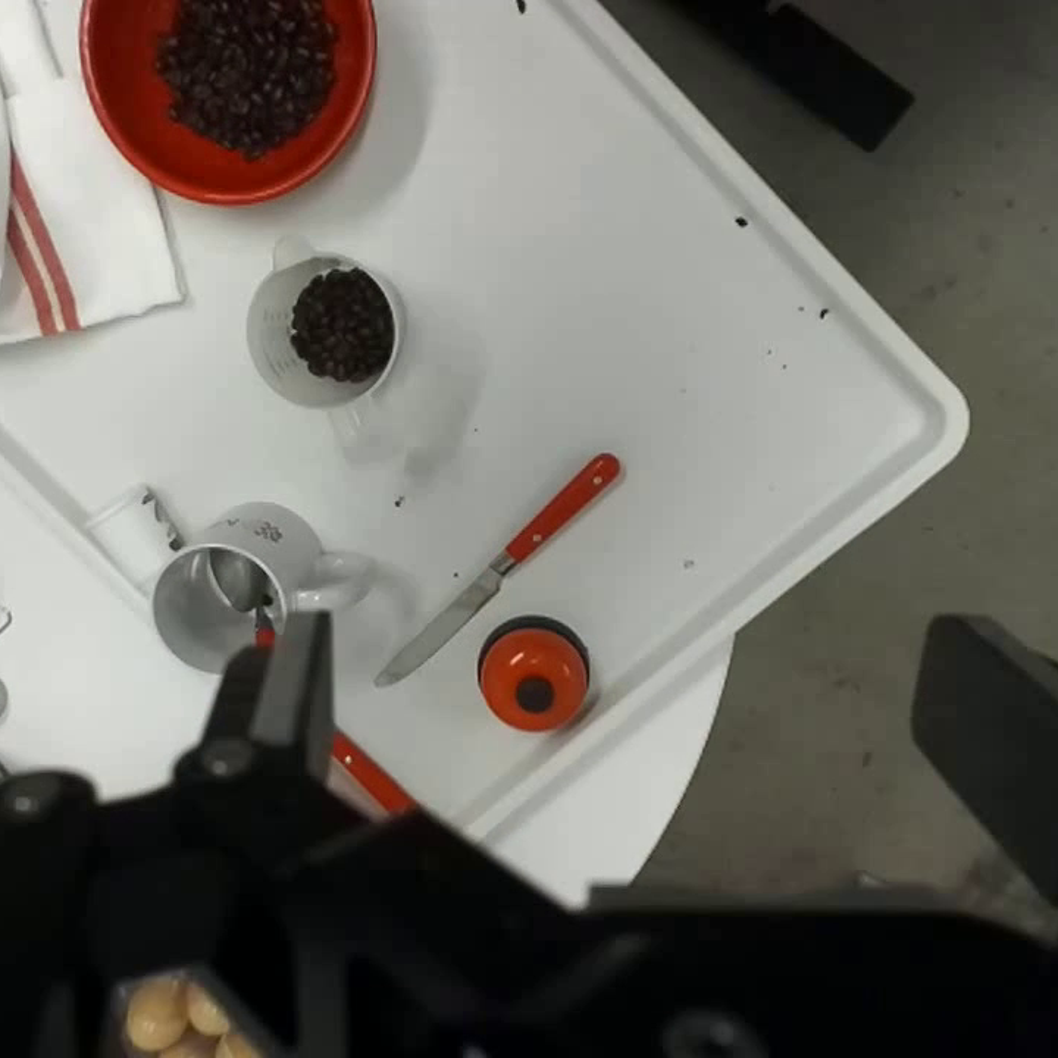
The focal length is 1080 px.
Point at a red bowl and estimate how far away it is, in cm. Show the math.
Position in the image: (341, 132)
Edges: (93, 103), (368, 103)
Size in the image = 368 - 93 = 275 px
Real size ~ 15.7 cm
Depth = focal length * real size / size in the image = 1080 * 15.7 / 275 = 61.7 cm
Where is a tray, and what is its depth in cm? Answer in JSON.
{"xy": [653, 369], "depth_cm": 64.0}
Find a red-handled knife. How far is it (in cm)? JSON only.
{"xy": [554, 507], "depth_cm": 65.4}
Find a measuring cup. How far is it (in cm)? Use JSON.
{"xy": [276, 346], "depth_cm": 62.4}
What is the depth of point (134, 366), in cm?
68.5
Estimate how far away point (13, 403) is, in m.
0.701
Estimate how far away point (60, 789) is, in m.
0.107
